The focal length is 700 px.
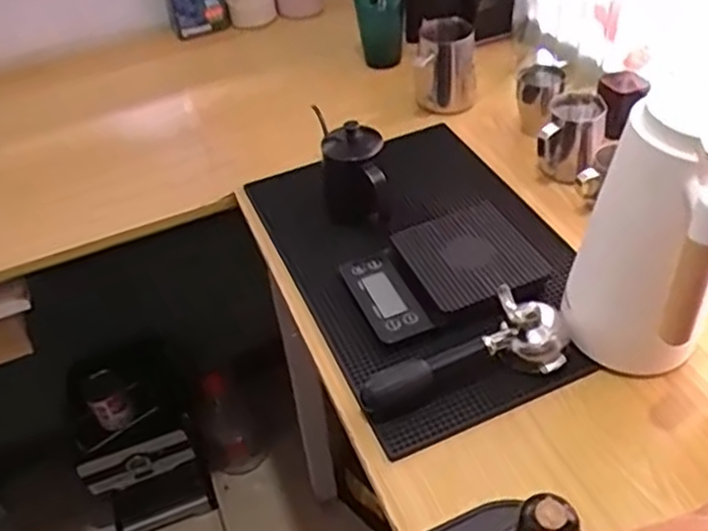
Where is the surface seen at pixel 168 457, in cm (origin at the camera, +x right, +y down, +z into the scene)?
(-38.4, 39.8, 147.2)

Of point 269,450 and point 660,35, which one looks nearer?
point 660,35

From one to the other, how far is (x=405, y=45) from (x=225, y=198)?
43.5 centimetres

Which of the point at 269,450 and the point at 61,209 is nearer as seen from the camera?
the point at 61,209

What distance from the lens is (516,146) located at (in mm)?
906

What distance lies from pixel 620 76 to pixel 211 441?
118.3 cm

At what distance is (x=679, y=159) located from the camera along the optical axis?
51.7 centimetres

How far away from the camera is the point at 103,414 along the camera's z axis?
1.370m

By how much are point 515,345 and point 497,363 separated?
0.079ft

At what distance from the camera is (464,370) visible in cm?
65.0

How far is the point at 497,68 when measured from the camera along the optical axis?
42.39 inches

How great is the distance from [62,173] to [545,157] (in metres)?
0.792

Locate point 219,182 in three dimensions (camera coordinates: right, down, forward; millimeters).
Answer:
(-174, -108, 909)

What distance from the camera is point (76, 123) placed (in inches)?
42.71

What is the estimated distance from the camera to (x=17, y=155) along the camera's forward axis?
116.1 centimetres

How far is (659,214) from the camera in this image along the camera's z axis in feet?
1.826

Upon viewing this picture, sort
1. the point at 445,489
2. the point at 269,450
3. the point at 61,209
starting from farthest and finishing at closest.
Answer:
1. the point at 269,450
2. the point at 61,209
3. the point at 445,489

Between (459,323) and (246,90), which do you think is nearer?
(459,323)

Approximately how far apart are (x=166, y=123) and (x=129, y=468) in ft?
2.494

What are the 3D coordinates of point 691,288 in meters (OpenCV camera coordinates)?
(0.249, 0.017, 0.507)

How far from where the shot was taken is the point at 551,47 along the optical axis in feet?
3.278

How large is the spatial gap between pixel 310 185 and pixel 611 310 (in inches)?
16.99

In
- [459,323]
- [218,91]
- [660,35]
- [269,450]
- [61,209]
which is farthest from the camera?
[269,450]
